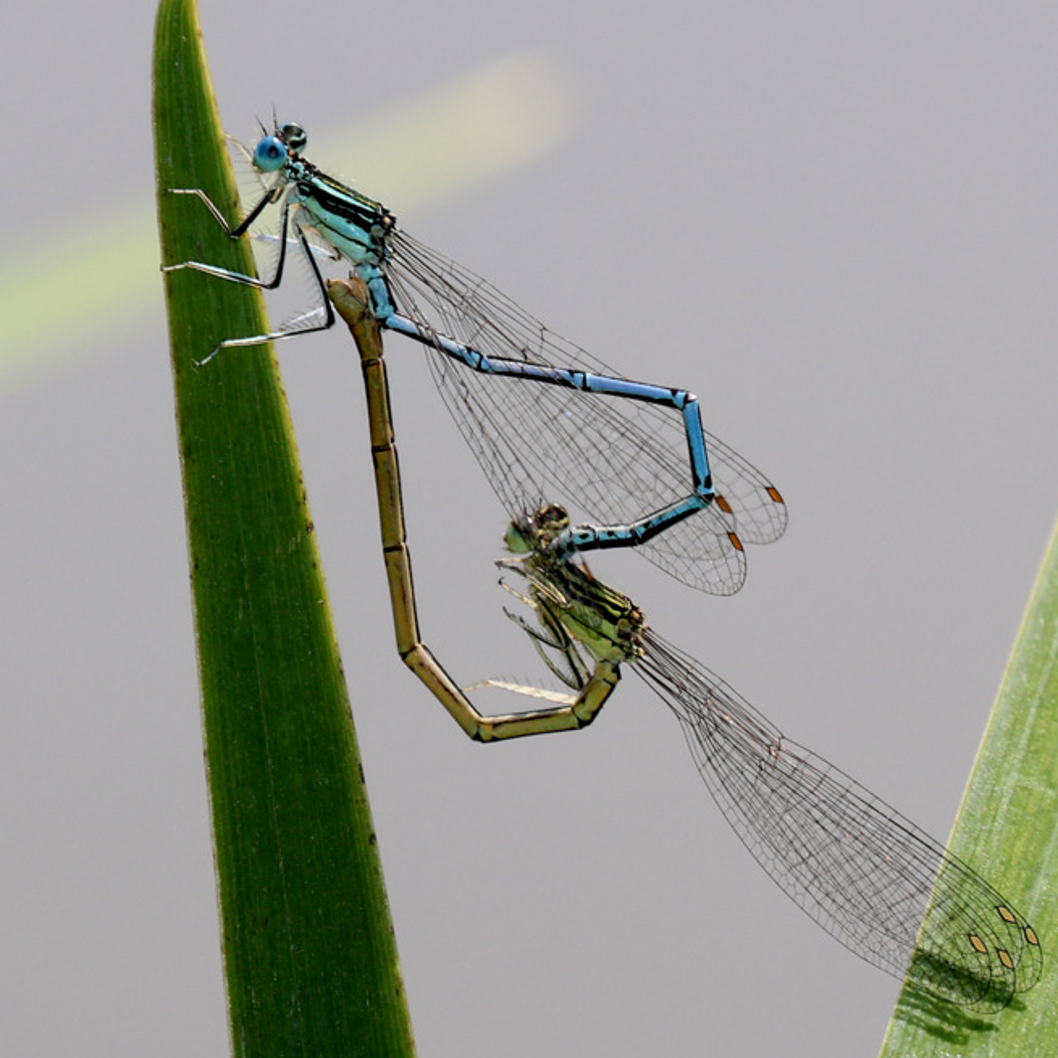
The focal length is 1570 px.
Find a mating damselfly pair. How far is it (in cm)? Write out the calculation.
Position in the image: (590, 622)
Endpoints: (260, 144), (984, 1003)
Size in pixels = √((984 - 260)² + (1003 - 144)²) = 1123 px
Actual size ≈ 4.9 cm
Depth = focal length × actual size / size in pixels = 1570 × 4.9 / 1123 = 6.9 cm
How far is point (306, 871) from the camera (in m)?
0.053
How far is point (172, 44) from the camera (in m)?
0.051
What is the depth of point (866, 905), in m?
0.069
